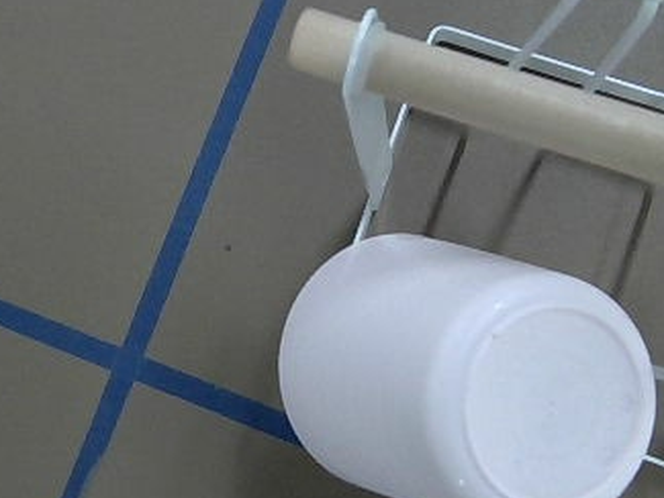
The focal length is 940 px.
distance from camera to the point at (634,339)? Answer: 21.3 centimetres, roughly.
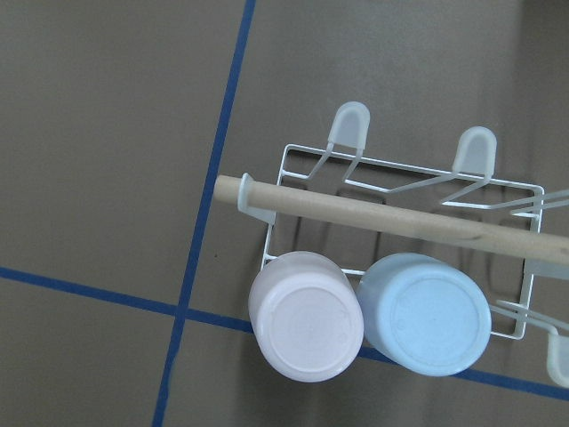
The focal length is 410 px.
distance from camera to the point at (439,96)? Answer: 38.0 centimetres, roughly.
